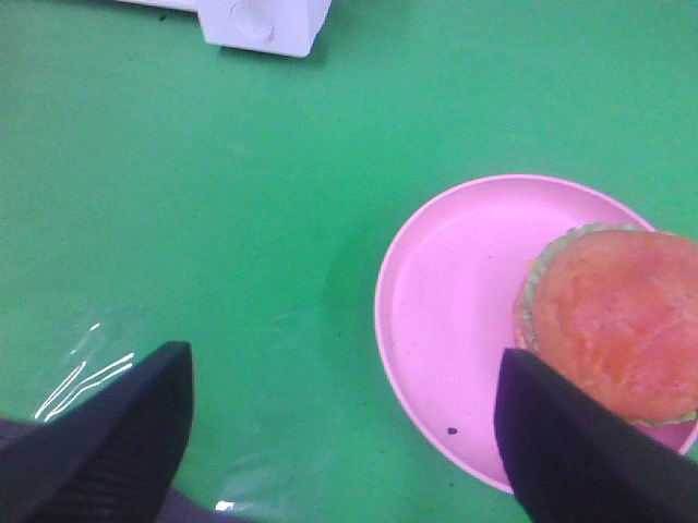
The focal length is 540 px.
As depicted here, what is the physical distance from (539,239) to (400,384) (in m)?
0.149

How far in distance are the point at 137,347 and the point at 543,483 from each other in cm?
32.8

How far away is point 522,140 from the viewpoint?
1.449 feet

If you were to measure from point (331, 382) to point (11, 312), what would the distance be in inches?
9.08

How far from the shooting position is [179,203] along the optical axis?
0.421 meters

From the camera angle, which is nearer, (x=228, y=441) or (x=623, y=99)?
(x=228, y=441)

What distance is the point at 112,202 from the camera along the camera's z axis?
0.422 metres

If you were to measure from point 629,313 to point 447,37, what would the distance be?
1.030ft

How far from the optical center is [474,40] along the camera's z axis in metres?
0.490

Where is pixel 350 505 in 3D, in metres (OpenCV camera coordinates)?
(0.000, 0.156, 0.324)

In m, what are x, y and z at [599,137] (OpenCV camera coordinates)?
(0.201, -0.083, 0.442)

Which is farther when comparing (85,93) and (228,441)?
(85,93)

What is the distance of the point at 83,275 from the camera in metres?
0.395

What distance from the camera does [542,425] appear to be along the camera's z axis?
0.099 metres

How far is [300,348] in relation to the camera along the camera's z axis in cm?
36.7

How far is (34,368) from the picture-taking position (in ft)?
1.202

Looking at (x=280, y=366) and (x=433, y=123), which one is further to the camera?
(x=433, y=123)

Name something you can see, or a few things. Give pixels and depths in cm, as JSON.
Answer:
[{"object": "pink plate", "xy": [446, 294], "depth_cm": 38.1}]
